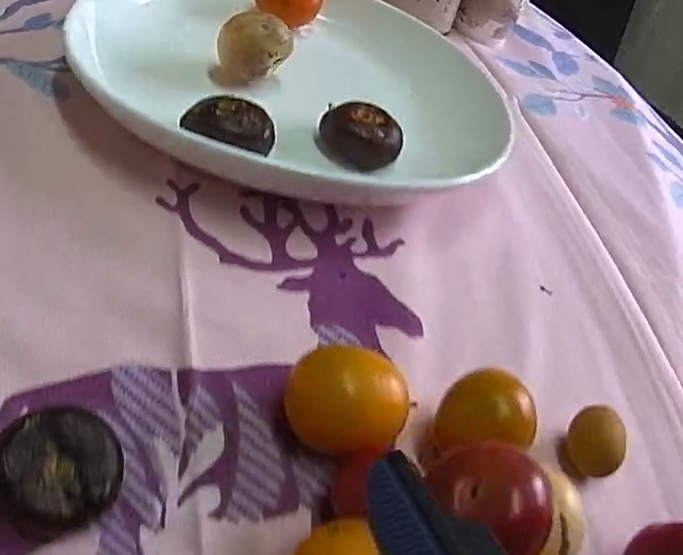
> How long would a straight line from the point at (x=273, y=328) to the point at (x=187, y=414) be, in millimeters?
50 millimeters.
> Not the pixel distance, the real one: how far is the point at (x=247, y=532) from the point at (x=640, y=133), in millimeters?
448 millimeters.
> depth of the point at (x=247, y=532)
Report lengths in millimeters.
175 millimeters.
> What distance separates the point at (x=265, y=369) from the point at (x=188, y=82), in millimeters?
185 millimeters.
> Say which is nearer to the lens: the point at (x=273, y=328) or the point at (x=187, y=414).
The point at (x=187, y=414).
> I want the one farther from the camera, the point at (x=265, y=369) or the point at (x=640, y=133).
The point at (x=640, y=133).
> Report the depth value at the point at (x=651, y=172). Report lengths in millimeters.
425 millimeters.
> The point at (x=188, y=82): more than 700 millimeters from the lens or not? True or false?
False.
